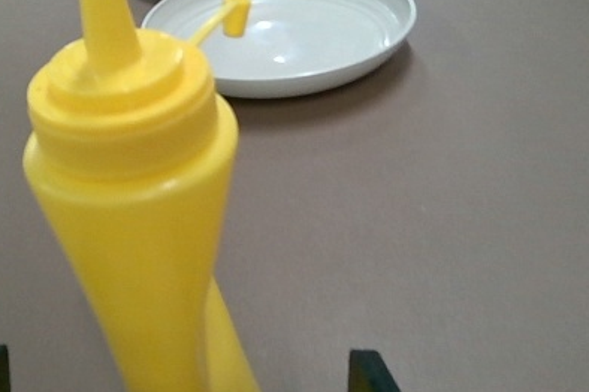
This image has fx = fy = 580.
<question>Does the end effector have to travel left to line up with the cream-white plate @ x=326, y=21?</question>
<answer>No</answer>
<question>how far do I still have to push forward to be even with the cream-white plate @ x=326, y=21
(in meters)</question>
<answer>0.298 m</answer>
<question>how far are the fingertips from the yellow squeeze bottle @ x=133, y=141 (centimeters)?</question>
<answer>8.6 cm</answer>
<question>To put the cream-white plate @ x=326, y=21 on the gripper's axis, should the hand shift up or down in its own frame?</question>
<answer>Up</answer>
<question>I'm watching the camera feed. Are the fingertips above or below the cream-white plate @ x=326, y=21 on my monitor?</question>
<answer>Below</answer>
